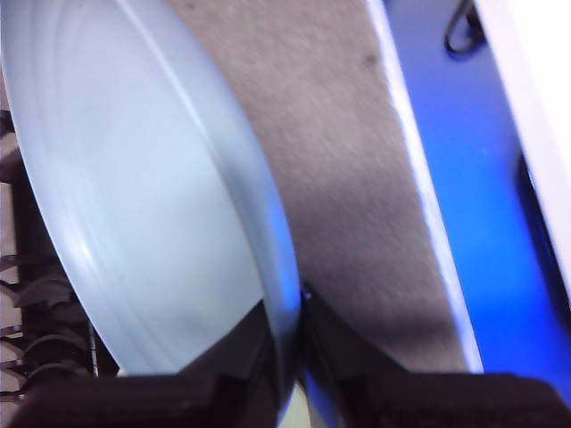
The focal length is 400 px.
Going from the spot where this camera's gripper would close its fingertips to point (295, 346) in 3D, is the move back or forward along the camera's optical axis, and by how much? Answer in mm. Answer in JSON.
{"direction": "back", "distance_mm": 21}

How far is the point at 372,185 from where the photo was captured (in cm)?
23.7

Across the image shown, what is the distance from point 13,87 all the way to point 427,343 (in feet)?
0.78

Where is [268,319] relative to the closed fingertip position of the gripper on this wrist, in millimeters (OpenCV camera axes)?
(-6, 0, -30)

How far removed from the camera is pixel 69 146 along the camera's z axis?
0.20 metres

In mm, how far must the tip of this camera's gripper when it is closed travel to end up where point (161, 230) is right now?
73

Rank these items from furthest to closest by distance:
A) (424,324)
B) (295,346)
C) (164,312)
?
(424,324), (164,312), (295,346)

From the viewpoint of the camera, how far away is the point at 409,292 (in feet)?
0.73

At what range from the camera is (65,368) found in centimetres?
31.7

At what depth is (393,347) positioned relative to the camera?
0.23 meters

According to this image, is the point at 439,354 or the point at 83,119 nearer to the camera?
the point at 83,119

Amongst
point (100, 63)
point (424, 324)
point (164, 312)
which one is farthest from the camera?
point (424, 324)

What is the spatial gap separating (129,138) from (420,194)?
150 millimetres

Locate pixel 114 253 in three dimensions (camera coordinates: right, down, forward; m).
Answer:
(-0.093, 0.021, 0.214)

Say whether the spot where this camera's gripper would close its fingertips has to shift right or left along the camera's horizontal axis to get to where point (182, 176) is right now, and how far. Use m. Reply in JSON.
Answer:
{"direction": "left", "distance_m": 0.039}

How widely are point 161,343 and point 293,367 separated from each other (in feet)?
0.37

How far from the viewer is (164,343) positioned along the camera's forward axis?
0.20 metres

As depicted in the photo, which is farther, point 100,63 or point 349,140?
point 349,140

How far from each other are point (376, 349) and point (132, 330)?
0.542 ft

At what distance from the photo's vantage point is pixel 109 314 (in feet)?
0.72

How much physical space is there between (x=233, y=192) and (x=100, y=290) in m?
0.17

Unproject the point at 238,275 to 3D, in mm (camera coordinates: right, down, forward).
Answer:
(-19, 22, 146)

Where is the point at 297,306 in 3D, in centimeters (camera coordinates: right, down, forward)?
(0.1, 2.5, 11.0)

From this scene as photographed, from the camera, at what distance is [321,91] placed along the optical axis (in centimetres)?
25.8

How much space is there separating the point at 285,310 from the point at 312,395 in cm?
2.2

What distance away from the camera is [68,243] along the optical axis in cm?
22.3
